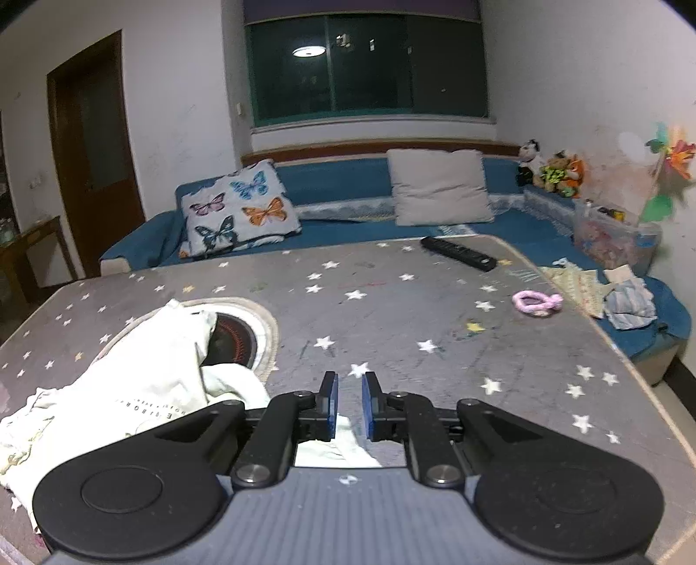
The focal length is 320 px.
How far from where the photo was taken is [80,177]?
1.860 metres

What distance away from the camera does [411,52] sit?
6.913ft

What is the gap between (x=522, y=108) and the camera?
6.029ft

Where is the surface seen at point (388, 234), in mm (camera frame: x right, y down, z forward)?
(220, -364, 1708)

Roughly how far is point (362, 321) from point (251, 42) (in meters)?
2.817

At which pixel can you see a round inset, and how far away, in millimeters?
(237,339), 431 millimeters

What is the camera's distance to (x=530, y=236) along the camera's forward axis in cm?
151.8

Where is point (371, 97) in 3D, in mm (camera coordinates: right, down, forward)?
(197, -1704, 2318)

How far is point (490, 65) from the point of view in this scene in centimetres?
205.5

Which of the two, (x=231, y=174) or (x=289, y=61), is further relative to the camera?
(x=289, y=61)

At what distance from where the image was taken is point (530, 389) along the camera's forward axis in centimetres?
30.1

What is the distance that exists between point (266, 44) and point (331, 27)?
22.16 inches

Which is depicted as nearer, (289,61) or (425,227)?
(425,227)

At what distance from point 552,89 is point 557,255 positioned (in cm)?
121.8

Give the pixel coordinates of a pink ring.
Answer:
[535, 302]

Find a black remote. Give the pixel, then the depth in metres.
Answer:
(459, 254), 0.581 metres

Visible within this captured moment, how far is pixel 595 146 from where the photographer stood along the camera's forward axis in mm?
1245

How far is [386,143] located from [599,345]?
214.7 cm

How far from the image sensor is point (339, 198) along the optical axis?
192.0 cm

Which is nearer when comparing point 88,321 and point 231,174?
point 88,321
